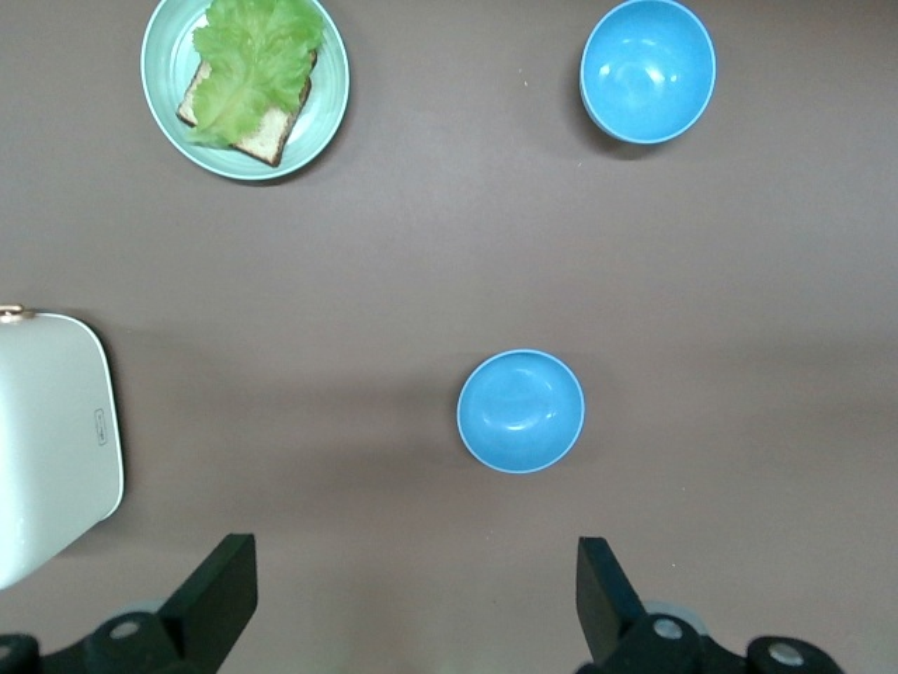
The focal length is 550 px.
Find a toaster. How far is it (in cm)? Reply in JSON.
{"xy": [49, 443], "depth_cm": 48.3}
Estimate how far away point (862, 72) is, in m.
0.586
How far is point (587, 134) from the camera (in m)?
0.581
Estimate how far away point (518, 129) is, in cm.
57.6
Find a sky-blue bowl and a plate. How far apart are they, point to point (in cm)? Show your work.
Sky-blue bowl: at (648, 68), depth ≈ 57.0 cm
Plate: at (166, 106), depth ≈ 54.2 cm
Offset in the image plane ≈ 49.8 cm
Depth offset = 57.0 - 54.2 = 2.8 cm
Straight-line distance = √(offset in the image plane² + depth offset²) = √(49.8² + 2.8²) = 49.9 cm
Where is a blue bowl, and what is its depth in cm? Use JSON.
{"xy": [519, 410], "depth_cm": 61.2}
